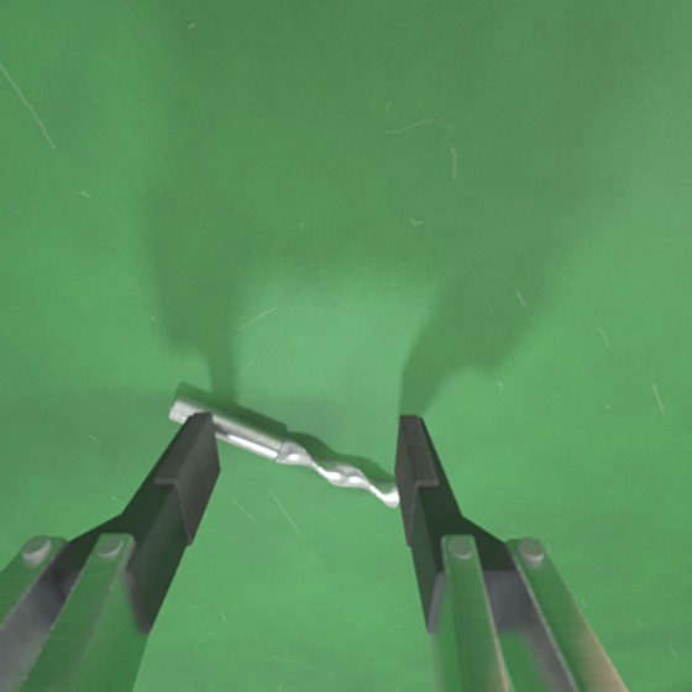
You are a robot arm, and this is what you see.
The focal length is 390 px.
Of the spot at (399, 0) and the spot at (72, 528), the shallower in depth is the spot at (399, 0).
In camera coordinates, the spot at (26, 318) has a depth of 0.133 m.
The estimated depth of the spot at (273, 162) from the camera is 0.109 m.
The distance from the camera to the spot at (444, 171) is 0.108 m.
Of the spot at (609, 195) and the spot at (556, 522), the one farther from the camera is the spot at (556, 522).
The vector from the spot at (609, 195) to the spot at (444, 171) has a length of 0.048 m.
